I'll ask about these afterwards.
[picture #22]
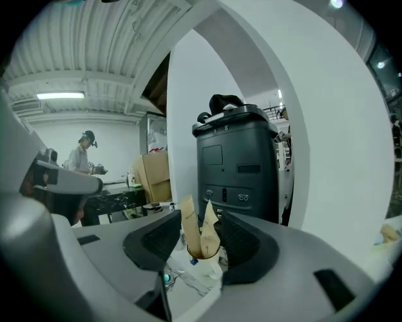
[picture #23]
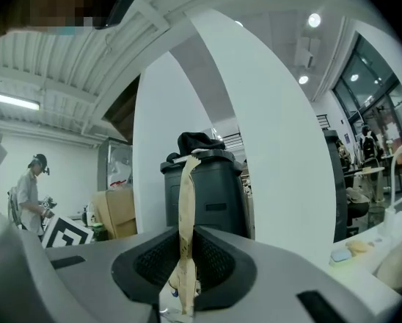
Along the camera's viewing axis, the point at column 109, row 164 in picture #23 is 126 centimeters out.
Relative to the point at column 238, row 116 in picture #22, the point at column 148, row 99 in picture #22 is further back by 144 centimeters.
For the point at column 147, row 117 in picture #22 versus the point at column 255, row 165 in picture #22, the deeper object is the point at column 147, row 117 in picture #22.
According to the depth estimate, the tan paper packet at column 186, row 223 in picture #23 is 9 centimeters from the camera.
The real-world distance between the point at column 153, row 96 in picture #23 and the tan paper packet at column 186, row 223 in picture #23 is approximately 143 centimeters.
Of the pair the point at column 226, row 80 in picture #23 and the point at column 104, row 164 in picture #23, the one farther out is the point at column 104, row 164 in picture #23.
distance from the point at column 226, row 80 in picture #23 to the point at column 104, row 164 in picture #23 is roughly 178 centimeters
